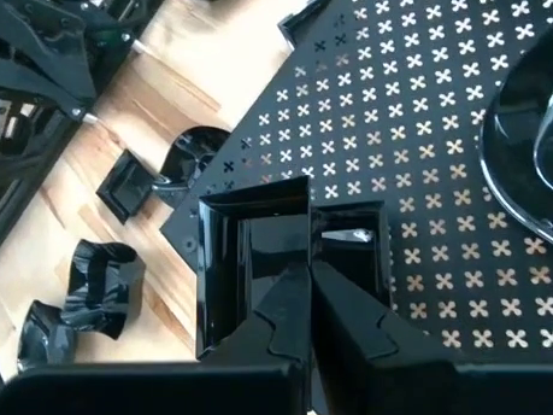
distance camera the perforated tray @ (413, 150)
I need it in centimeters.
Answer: 18
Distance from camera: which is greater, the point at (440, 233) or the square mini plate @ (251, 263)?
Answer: point at (440, 233)
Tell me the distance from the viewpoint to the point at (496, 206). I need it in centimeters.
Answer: 16
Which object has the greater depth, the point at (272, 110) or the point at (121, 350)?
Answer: point at (121, 350)
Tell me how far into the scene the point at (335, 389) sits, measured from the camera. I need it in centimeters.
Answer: 8
